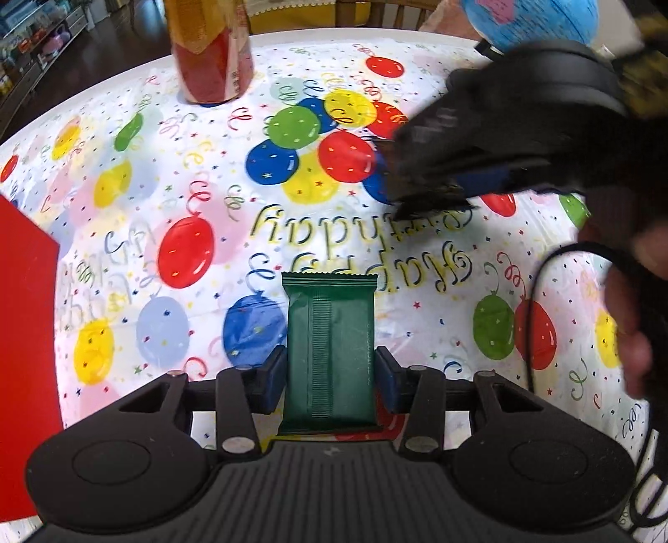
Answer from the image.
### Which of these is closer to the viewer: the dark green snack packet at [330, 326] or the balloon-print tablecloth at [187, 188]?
Pretty sure it's the dark green snack packet.

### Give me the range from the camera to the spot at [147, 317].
Approximately 17 cm.

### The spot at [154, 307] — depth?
The depth is 18 cm.

